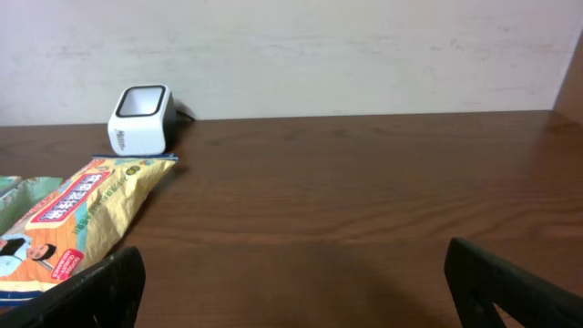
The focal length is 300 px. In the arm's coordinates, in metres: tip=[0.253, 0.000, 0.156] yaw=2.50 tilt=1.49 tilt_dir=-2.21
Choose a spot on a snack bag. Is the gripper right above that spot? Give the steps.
Snack bag: at (64, 236)
Where the gripper would land: below the picture
Gap right in the picture ≈ -0.219 m
Gap up in the picture ≈ 0.142 m
Picture right, in the arm's axes = (cos(yaw), sin(yaw)) = (cos(2.50), sin(2.50)) = (-0.801, 0.598)
Picture up, in the arm's axes = (-sin(yaw), cos(yaw)) = (-0.598, -0.801)
Move = gap right × picture right + gap up × picture up = -0.219 × (-0.801, 0.598) + 0.142 × (-0.598, -0.801) = (0.091, -0.245) m
Goal = tip + move = (0.253, 0.000) + (0.091, -0.245) = (0.344, -0.245) m
Distance to move = √(0.091² + (-0.245)²) = 0.261 m
Lined up (within 0.02 m)? 0.261 ≥ 0.02, so no
